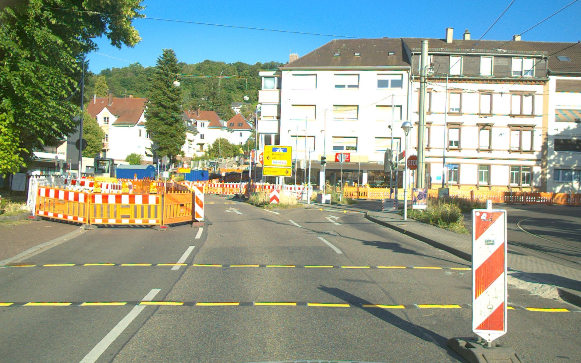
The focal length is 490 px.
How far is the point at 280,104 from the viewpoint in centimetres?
5065

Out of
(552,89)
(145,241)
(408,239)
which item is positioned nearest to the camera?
(145,241)

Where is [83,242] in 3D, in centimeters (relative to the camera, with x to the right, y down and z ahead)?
(-504, 142, 1200)

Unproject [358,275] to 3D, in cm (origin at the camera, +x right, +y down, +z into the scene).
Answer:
(112, 148, 817)

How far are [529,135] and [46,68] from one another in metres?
44.2

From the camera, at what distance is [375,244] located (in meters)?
12.2

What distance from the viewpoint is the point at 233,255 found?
32.9 feet

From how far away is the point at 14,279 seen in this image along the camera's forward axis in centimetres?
750

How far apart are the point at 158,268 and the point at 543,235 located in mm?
13640

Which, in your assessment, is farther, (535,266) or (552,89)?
(552,89)

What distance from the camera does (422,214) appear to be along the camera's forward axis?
775 inches

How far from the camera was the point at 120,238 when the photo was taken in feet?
41.6

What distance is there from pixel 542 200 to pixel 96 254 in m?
40.1

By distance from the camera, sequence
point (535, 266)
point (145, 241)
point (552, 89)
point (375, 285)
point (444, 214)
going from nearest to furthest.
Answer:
point (375, 285) → point (535, 266) → point (145, 241) → point (444, 214) → point (552, 89)

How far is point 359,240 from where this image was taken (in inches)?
506

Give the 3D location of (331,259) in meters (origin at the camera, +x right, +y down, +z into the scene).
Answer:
(0.81, 1.47, 9.72)

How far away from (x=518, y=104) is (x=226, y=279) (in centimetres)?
4688

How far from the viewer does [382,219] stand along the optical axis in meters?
19.6

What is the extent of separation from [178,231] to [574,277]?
10164 mm

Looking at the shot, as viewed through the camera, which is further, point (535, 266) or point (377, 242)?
point (377, 242)

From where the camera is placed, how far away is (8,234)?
41.6 ft

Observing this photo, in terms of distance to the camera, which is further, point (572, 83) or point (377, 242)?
point (572, 83)

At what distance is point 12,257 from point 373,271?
23.1 ft
